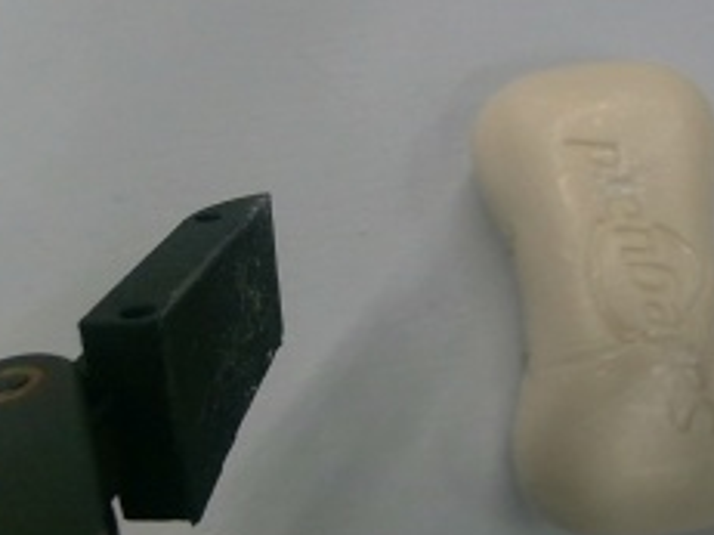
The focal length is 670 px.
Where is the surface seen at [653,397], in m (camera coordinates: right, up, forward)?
(0.053, -0.023, 0.113)

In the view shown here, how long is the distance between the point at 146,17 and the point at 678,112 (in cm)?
12.7

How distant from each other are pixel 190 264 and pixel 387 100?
90mm

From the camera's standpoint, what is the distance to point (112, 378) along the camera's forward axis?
0.256ft

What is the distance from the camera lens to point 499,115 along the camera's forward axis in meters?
0.133

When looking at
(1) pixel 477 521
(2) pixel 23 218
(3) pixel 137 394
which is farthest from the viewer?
(2) pixel 23 218

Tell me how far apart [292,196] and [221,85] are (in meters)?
0.033

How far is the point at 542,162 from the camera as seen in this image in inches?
4.92

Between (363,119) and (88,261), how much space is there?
0.071 m

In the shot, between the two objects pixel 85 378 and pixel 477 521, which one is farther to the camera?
pixel 477 521

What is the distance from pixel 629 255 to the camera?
118 mm

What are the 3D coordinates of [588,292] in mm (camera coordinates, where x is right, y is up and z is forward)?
(43, -5, 119)

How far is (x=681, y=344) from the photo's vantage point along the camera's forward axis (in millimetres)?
114

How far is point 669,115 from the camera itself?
122 millimetres

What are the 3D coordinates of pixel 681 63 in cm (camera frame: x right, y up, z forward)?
(8.1, 5.1, 15.6)

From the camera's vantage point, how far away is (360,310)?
15.4 centimetres

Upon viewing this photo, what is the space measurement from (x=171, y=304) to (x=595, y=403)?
7.6 cm

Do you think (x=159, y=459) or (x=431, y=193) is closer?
(x=159, y=459)

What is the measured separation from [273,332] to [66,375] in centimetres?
3.6

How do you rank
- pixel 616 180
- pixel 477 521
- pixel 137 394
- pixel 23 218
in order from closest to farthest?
pixel 137 394, pixel 616 180, pixel 477 521, pixel 23 218

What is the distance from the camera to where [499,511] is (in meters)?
0.143

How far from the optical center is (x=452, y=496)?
0.145 metres

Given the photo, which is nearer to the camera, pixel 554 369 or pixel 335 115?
pixel 554 369
